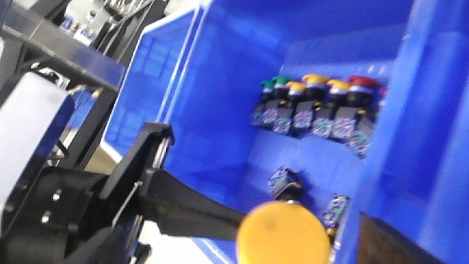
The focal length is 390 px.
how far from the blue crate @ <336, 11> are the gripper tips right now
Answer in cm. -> approx. 43.7 cm
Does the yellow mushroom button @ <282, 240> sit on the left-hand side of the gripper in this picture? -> no
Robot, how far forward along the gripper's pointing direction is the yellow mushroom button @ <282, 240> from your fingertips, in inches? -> approx. 1.2 in
